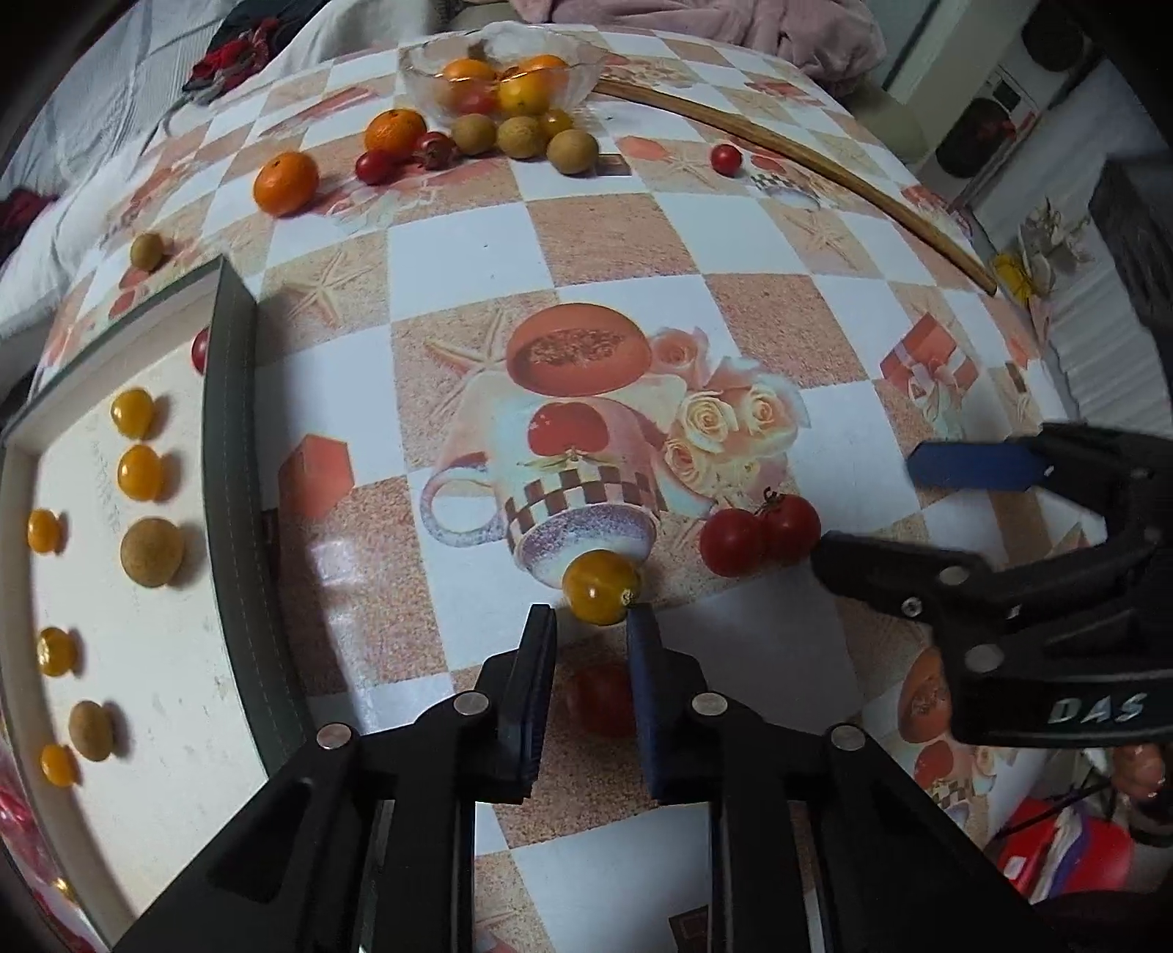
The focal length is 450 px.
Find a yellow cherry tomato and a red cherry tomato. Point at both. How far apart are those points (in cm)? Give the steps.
Yellow cherry tomato: pixel (600, 583), depth ~ 12.1 cm
Red cherry tomato: pixel (734, 534), depth ~ 12.9 cm
Difference in the image plane ~ 4.2 cm
Depth difference = 12.9 - 12.1 = 0.8 cm
Total distance = sqrt(difference in the image plane**2 + depth difference**2) = sqrt(4.2**2 + 0.8**2) = 4.3 cm
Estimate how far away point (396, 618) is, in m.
0.126
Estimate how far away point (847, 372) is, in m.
0.175
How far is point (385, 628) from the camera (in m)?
0.125
